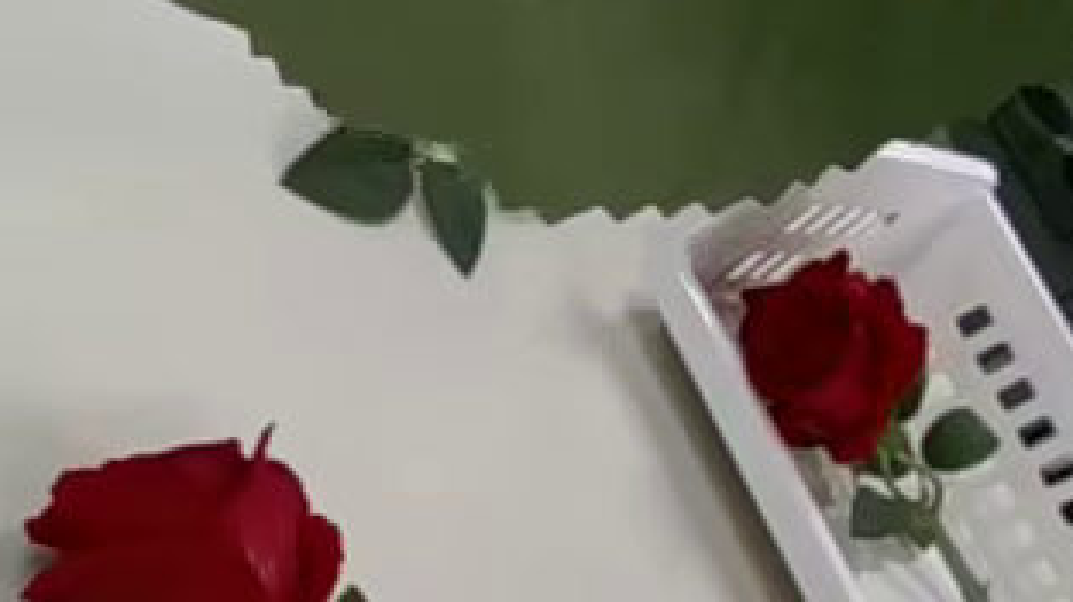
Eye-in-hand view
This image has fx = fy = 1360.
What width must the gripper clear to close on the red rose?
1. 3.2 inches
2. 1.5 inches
1

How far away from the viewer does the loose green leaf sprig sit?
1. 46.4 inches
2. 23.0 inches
2

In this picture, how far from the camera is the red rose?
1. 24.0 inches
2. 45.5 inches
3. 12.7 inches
1

